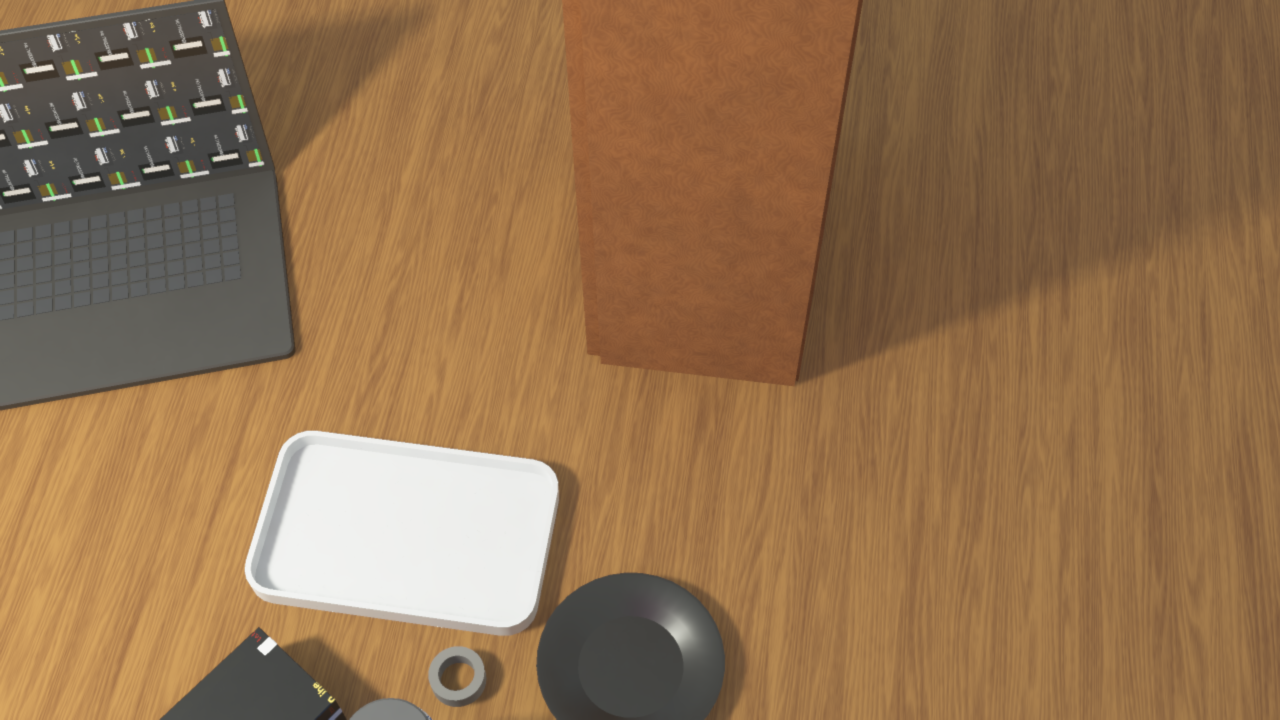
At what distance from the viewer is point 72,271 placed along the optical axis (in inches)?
60.39

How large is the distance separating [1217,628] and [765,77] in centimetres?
66.7

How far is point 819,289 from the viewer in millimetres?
1531

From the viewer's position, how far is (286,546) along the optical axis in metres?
1.385

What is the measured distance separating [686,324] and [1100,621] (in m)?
0.463

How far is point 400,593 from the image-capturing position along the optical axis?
1.360 metres

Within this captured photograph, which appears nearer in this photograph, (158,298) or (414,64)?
(158,298)

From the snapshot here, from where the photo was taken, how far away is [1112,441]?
1439mm

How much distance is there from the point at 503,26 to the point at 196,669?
80.4cm

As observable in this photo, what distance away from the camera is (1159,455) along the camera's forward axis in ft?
4.695

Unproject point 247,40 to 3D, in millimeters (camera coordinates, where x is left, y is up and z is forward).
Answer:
(451, 367, 1711)

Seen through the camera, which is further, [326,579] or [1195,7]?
[1195,7]

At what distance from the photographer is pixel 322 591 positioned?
4.468 feet

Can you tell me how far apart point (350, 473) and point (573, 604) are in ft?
0.845

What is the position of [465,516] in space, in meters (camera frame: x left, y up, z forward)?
(0.164, -0.147, 1.399)

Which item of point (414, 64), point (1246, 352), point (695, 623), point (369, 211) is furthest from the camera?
point (414, 64)

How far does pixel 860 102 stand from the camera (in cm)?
165.8
